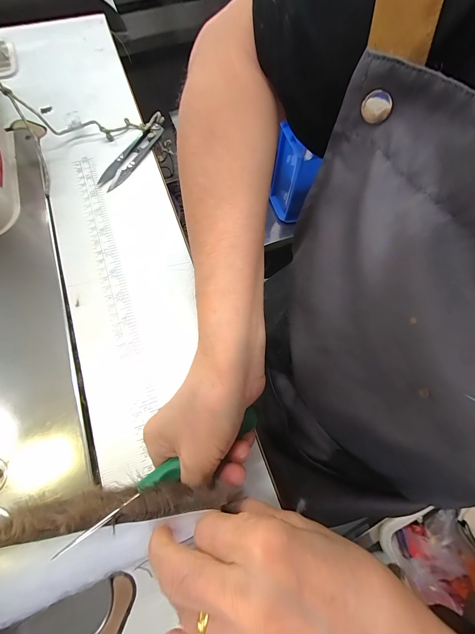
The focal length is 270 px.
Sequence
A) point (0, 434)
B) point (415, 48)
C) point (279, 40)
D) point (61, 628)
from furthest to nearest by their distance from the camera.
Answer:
1. point (0, 434)
2. point (61, 628)
3. point (279, 40)
4. point (415, 48)

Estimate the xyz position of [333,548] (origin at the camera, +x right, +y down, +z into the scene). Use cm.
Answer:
(4.4, 10.5, 12.0)

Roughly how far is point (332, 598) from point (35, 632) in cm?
20.2

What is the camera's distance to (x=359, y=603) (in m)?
0.106

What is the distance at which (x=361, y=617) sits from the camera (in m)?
0.103

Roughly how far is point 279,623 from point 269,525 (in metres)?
0.029

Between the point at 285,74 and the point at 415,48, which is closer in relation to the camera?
the point at 415,48

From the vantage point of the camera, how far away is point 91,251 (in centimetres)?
26.1

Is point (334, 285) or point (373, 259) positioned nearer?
point (373, 259)

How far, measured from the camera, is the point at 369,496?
29.9 cm

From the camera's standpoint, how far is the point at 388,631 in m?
0.101

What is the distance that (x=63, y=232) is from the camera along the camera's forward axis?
0.879ft

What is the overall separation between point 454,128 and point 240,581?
0.215 metres

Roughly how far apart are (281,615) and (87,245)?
297 millimetres

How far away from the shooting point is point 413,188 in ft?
0.462

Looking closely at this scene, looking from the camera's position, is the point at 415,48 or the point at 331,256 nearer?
the point at 415,48

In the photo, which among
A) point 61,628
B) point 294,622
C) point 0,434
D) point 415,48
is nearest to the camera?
point 294,622

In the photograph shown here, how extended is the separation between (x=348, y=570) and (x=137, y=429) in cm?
16.1

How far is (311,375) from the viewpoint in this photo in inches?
9.44

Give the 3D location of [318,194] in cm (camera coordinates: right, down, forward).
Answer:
(6.0, -9.1, 19.7)

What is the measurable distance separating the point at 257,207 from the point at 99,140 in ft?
0.861

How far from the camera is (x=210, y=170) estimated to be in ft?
0.515

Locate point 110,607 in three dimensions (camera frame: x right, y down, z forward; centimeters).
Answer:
(-8.4, 19.2, 17.6)
